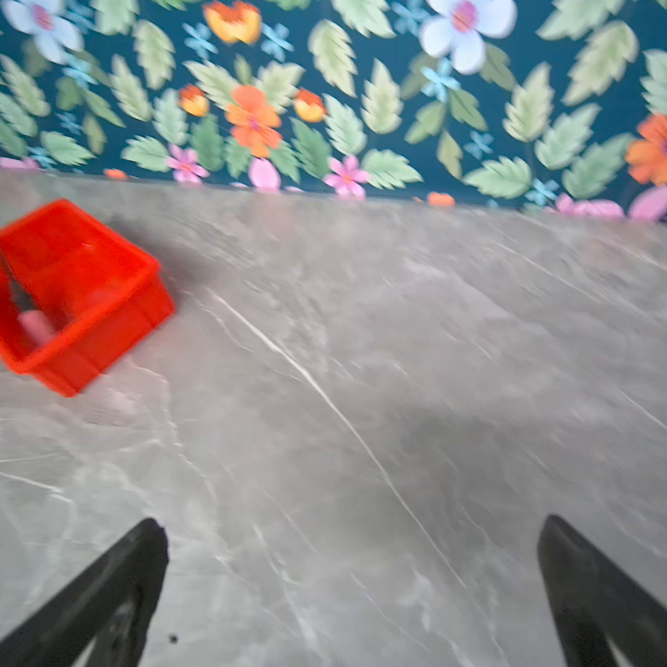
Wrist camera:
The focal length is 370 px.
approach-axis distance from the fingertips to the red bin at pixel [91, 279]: 333 mm.
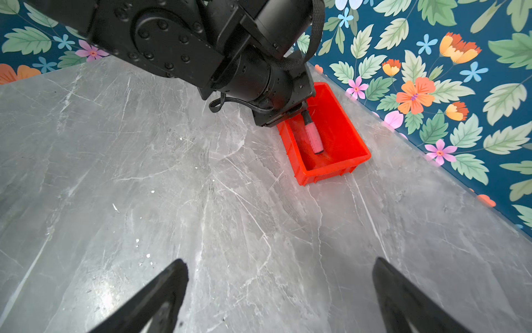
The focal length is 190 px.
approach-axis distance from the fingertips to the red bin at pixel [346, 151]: 287 mm.
